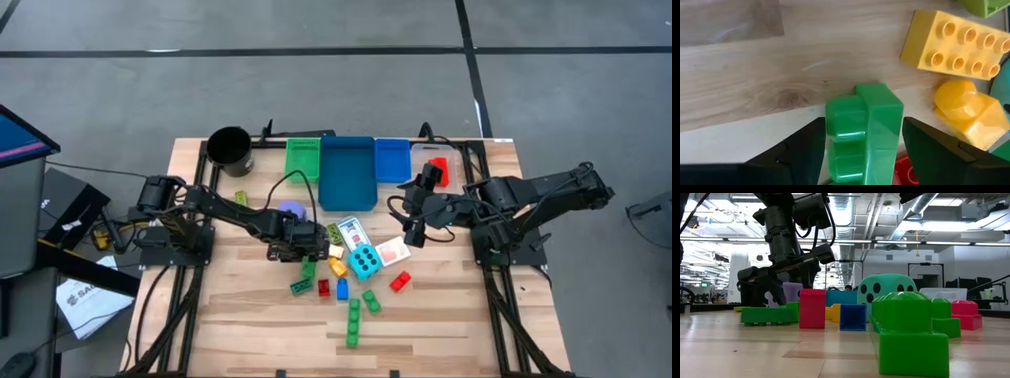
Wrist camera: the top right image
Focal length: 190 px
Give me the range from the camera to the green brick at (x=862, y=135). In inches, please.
3.9
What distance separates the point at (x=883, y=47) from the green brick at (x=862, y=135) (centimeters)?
5.5
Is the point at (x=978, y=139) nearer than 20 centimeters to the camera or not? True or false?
true
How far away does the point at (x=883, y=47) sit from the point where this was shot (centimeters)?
11.7
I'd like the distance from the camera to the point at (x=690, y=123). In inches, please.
4.0
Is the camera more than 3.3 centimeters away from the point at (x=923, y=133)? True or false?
true
